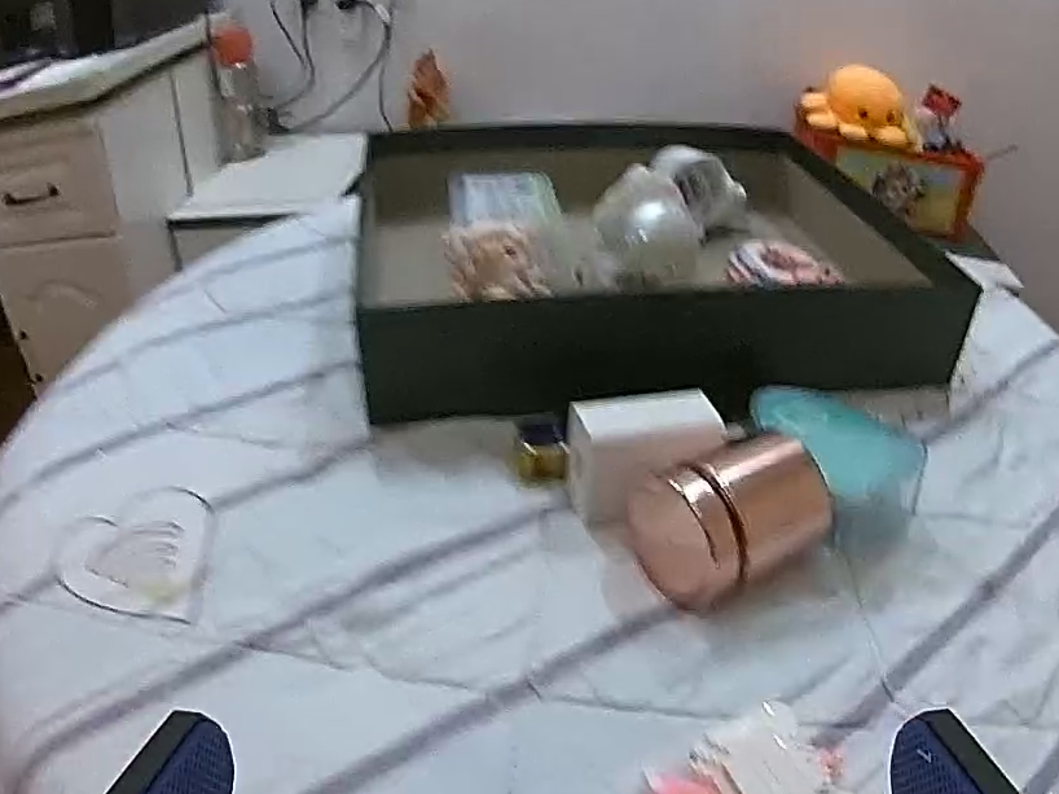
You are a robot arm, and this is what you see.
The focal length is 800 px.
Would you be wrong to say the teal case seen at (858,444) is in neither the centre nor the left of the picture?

no

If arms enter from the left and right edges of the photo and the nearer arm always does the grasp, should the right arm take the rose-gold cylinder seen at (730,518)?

yes

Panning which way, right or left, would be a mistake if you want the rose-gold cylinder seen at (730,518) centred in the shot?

left

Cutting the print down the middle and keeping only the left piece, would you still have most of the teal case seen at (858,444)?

no

